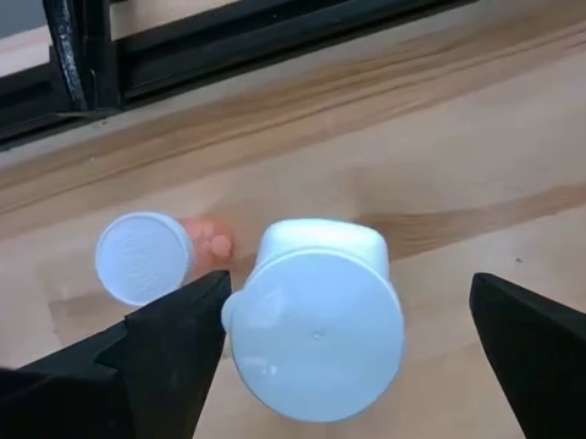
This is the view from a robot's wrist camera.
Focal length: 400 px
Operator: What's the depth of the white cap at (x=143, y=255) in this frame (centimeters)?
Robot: Depth: 10.8 centimeters.
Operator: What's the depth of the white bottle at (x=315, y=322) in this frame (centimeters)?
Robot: Depth: 8.3 centimeters.
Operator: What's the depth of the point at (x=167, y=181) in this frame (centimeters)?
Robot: Depth: 17.2 centimeters.
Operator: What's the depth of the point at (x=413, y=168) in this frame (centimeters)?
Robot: Depth: 16.2 centimeters.
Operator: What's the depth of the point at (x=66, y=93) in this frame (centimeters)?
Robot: Depth: 14.6 centimeters.
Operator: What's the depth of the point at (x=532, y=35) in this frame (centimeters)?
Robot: Depth: 15.6 centimeters.
